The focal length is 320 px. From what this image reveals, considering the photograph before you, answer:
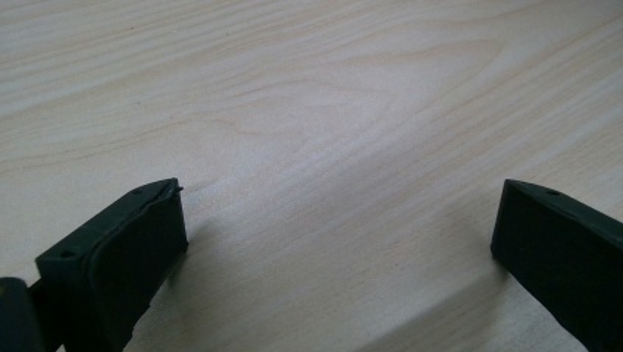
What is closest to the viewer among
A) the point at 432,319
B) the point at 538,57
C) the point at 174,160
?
the point at 432,319

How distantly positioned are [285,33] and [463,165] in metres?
0.091

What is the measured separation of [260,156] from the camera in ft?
0.363

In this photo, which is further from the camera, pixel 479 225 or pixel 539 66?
pixel 539 66

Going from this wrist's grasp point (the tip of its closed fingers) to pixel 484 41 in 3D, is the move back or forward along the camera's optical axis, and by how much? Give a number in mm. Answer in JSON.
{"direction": "forward", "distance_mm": 21}

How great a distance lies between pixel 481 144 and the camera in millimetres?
112

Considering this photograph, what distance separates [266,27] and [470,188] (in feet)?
0.348

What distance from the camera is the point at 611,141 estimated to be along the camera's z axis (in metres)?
0.113

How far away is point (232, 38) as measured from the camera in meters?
0.136

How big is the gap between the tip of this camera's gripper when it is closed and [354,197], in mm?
11

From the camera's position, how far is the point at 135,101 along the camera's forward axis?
0.399 feet

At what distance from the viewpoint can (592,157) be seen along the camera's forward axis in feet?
0.360

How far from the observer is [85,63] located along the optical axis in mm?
131

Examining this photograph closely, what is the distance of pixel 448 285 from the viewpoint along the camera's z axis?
91 mm

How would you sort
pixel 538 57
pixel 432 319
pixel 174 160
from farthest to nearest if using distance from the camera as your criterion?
pixel 538 57 → pixel 174 160 → pixel 432 319

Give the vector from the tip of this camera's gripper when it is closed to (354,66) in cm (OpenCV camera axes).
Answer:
(0.8, -5.2, 1.5)

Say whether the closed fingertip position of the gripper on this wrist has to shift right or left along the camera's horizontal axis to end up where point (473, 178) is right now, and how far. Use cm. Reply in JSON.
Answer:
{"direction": "right", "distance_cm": 4.5}

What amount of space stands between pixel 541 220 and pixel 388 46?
0.304 feet

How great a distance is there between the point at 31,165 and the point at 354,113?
0.115 metres

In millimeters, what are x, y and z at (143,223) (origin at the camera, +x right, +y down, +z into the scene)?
(-36, 10, 68)

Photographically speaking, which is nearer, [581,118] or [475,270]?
[475,270]

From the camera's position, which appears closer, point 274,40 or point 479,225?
point 479,225

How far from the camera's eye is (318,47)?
0.134m

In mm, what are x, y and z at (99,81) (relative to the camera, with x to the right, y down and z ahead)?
(-85, -38, 126)

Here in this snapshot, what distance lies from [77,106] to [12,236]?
5.1 centimetres

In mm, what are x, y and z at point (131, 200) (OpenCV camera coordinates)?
(-41, 6, 73)
